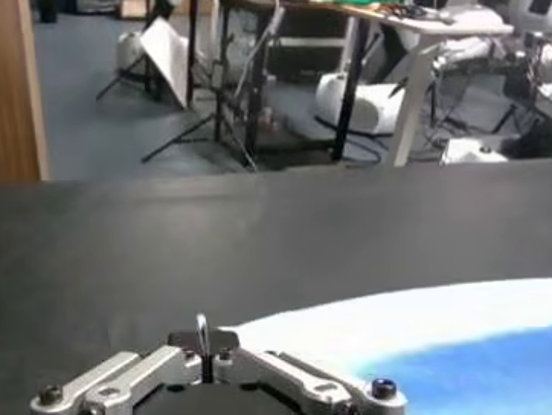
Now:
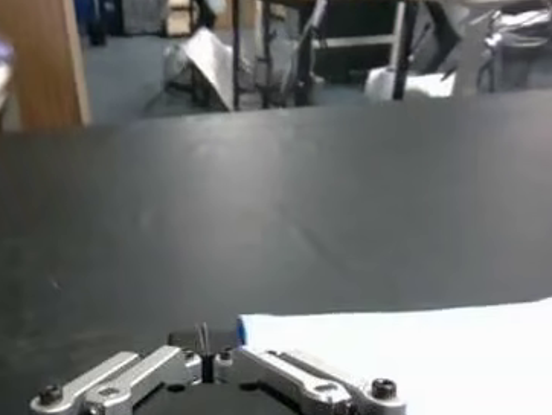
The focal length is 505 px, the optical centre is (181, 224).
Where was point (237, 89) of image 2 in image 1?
[191, 84]
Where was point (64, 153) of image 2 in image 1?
[22, 224]
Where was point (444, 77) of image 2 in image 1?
[392, 92]
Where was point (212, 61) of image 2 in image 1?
[167, 55]
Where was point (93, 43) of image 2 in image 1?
[44, 20]
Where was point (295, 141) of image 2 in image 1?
[259, 220]
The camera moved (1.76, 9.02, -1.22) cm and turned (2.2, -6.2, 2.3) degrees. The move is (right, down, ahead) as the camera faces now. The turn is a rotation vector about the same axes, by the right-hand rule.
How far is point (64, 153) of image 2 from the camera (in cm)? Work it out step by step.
In image 1: (22, 224)
Lens distortion: small
Without the rotation = (22, 224) rotated by (-2.2, 6.2, -2.3) degrees = (81, 248)
Shift in y = 248 - 153 = 95 px
Pixels from centre = 248 - 224 = 24 px
Depth = (focal length * move down - pixels from centre * move ahead) / shift = (505 * 9.02 - 24 * (-1.22)) / 95 = (4555.1 - (-29.28)) / 95 = 4584.38 / 95 = 48.3 cm
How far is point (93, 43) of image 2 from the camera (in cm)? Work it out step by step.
In image 1: (44, 20)
Lens distortion: small
Without the rotation = (44, 20) rotated by (-2.2, 6.2, -2.3) degrees = (95, 51)
Shift in y = 51 - 43 = 8 px, too small to triangulate
Depth by eye ≈ 540.4 cm
